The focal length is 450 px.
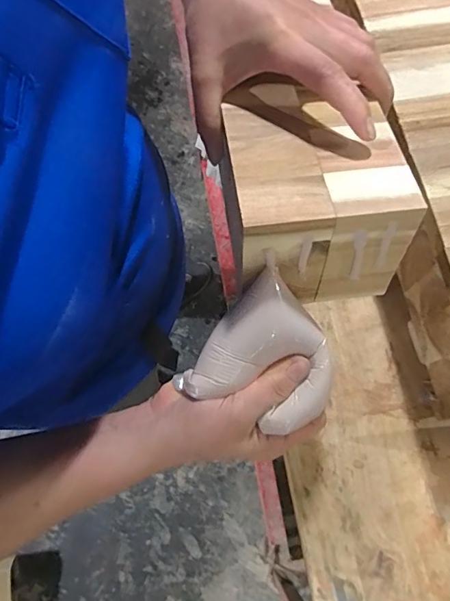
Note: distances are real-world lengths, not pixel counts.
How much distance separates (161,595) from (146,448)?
103.4 cm

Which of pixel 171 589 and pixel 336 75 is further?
pixel 171 589

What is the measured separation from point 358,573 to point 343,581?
1.6 centimetres

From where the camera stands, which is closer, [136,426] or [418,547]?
[136,426]

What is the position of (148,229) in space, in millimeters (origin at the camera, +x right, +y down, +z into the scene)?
(-59, -55, 349)

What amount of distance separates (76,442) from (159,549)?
0.995 meters

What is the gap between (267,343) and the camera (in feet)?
0.933

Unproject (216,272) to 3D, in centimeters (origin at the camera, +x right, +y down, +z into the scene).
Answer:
(-2.7, -8.8, 141.0)

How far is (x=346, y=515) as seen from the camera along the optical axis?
0.430 metres

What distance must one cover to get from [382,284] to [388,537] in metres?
0.260

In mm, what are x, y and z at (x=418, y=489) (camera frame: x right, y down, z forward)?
(186, 182, 438)

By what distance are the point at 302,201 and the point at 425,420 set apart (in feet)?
1.032

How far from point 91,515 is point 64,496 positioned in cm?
101.0

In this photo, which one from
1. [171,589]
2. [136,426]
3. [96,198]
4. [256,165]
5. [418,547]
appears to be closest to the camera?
[96,198]

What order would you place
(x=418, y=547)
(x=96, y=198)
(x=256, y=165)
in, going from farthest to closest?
(x=418, y=547) > (x=256, y=165) > (x=96, y=198)

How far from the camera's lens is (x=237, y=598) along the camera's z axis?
3.625 ft

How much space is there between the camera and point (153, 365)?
1.588 feet

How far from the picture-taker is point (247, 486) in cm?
119.1

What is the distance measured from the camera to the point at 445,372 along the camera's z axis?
0.427 meters

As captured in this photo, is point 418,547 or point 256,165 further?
point 418,547

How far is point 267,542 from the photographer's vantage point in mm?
1083

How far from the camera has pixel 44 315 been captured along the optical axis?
226mm

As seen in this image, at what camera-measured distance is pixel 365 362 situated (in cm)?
48.1
